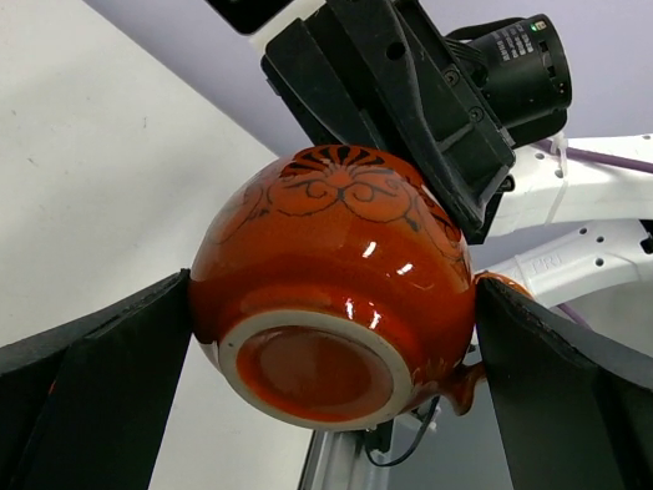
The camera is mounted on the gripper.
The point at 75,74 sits 567 mm from the camera.
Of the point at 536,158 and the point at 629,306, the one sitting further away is the point at 629,306.
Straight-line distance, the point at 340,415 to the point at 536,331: 61 mm.
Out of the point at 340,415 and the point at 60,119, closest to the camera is the point at 340,415.
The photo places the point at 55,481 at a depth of 85 mm.
